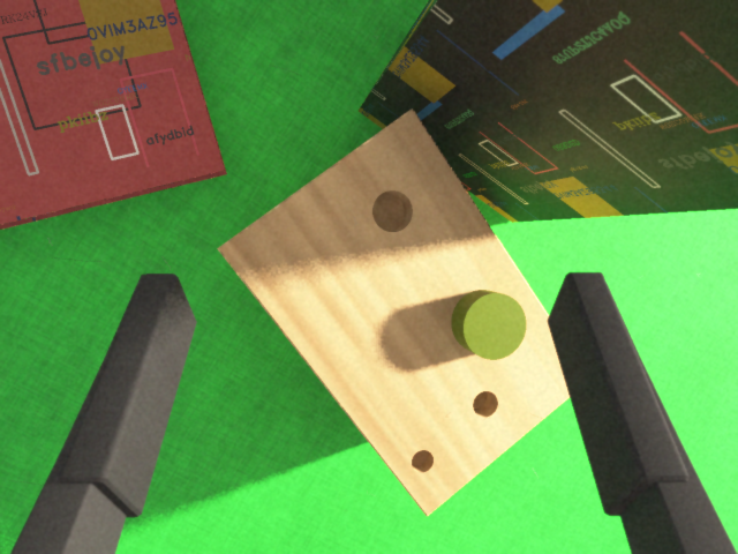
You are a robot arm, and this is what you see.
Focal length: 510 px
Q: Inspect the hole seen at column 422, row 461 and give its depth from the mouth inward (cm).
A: 0.4 centimetres
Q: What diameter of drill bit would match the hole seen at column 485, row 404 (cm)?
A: 0.8 centimetres
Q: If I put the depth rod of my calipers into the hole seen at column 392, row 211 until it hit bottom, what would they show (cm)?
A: 0.9 centimetres
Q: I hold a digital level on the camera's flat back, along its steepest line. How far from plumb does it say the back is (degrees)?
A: 78°
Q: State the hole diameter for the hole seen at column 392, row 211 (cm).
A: 1.1 centimetres
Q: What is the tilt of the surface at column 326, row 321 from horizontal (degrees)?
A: 0°
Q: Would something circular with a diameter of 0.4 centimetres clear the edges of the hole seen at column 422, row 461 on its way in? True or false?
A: true
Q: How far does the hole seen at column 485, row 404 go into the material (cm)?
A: 0.8 centimetres
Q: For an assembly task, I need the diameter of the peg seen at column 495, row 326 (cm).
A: 1.8 centimetres
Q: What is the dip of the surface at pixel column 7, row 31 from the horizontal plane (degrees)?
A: 0°
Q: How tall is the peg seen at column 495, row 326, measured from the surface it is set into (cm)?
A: 0.9 centimetres
